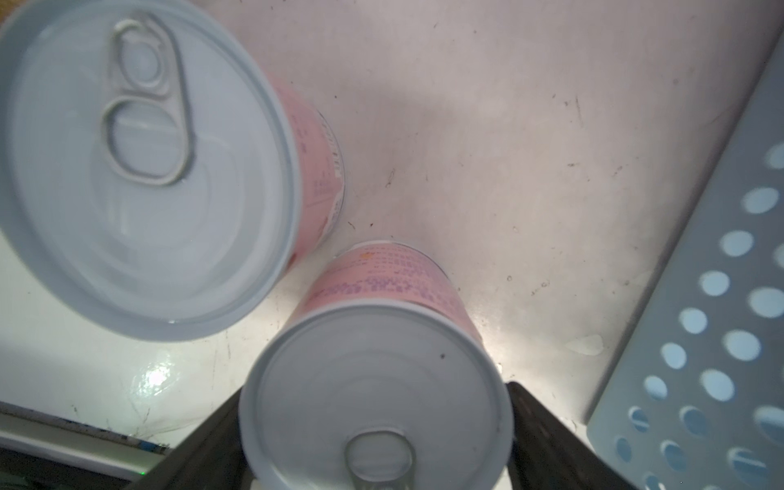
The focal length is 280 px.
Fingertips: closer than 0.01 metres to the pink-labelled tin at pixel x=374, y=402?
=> No.
